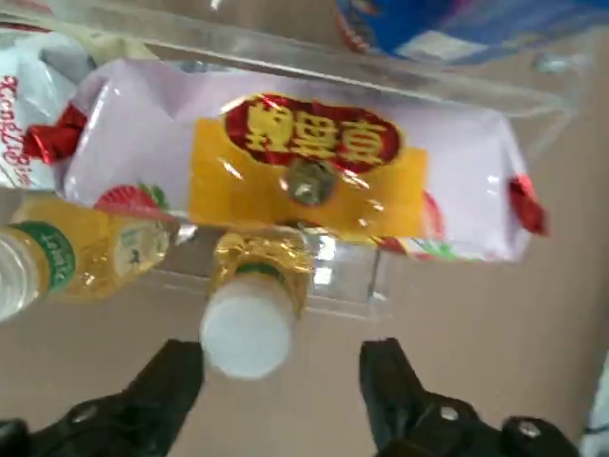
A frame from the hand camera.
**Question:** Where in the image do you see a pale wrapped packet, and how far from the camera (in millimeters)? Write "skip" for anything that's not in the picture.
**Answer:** (x=458, y=182), 130 mm

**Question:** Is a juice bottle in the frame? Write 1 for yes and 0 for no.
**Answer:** 1

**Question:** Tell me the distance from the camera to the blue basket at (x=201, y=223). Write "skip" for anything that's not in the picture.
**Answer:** skip

